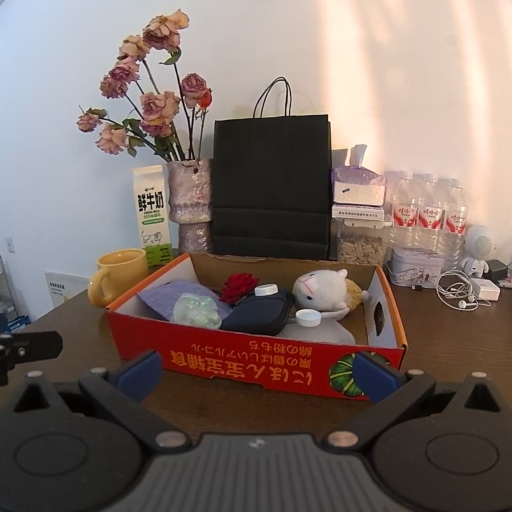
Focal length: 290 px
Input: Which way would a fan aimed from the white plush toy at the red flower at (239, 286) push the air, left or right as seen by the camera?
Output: left
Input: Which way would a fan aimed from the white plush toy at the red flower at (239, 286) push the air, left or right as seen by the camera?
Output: left
